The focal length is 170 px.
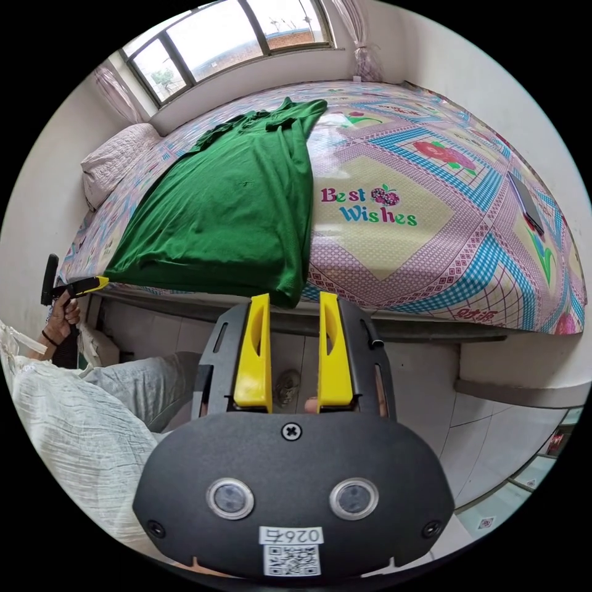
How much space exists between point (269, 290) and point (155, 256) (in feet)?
0.823

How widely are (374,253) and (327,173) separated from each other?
177 mm

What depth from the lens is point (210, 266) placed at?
0.249 m

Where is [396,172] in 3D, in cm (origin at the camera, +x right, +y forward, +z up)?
(17.8, 23.0, 22.6)

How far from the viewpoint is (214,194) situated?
301mm

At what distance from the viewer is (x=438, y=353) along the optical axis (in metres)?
0.834

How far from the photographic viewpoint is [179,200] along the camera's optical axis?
333 millimetres

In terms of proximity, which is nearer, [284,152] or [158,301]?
[284,152]

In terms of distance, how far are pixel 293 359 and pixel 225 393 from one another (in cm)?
96.0

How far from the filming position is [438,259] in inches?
7.15

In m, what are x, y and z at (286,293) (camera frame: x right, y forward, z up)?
(-0.012, 0.201, 0.008)

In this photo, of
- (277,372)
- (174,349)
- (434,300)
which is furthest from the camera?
(174,349)

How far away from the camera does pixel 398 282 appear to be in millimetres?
199

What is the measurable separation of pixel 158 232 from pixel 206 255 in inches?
8.48

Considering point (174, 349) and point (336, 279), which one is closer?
point (336, 279)

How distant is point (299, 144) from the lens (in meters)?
0.286

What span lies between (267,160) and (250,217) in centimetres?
16.3

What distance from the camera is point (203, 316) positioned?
513mm

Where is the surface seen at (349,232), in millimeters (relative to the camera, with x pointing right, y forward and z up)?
(73, 224, 94)

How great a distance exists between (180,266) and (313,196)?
0.254m

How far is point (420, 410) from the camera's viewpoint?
750mm

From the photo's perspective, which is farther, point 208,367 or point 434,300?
point 434,300

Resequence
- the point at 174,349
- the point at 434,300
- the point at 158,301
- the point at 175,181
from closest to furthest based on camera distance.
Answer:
the point at 434,300, the point at 175,181, the point at 158,301, the point at 174,349
